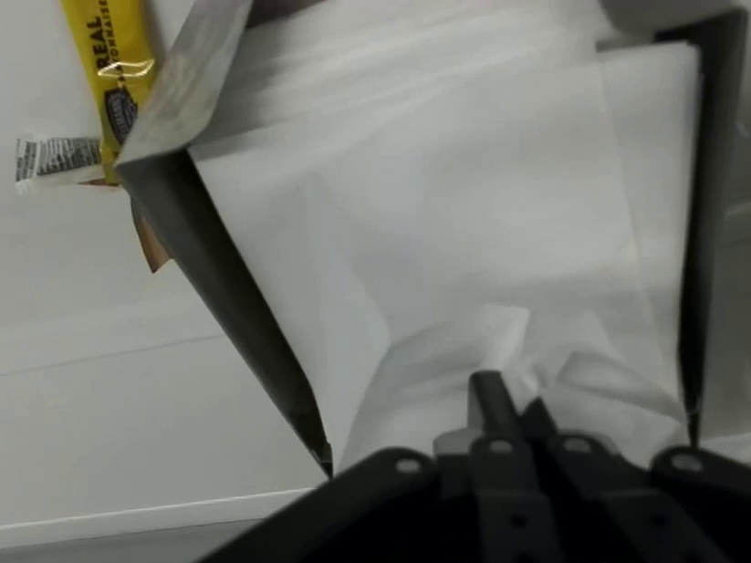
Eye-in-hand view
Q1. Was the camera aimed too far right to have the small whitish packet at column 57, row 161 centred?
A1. Yes.

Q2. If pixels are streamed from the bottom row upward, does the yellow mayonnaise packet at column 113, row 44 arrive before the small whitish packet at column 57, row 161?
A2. No.

